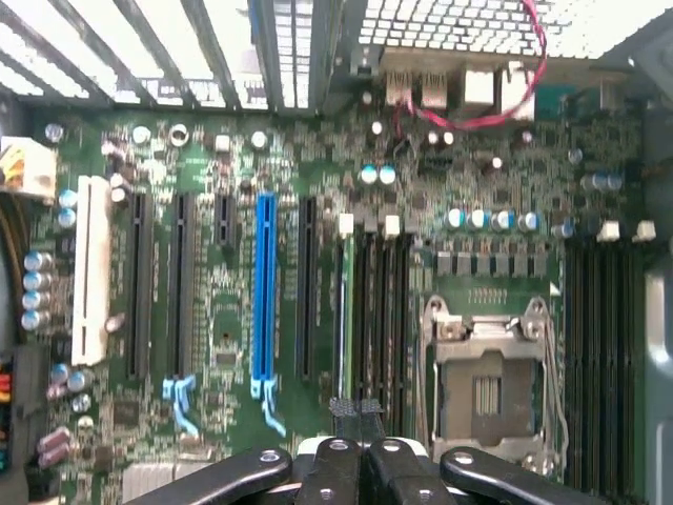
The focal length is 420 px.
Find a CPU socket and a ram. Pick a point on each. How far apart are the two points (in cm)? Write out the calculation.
CPU socket: at (486, 383), depth ≈ 21.5 cm
Ram: at (342, 316), depth ≈ 20.6 cm
Offset across the image ≈ 8.4 cm
Depth offset = 21.5 − 20.6 = 0.9 cm
Straight-line distance = √(offset across the image² + depth offset²) = √(8.4² + 0.9²) = 8.4 cm
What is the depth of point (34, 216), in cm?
20.1
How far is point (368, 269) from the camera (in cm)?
21.1
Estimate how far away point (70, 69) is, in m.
0.17
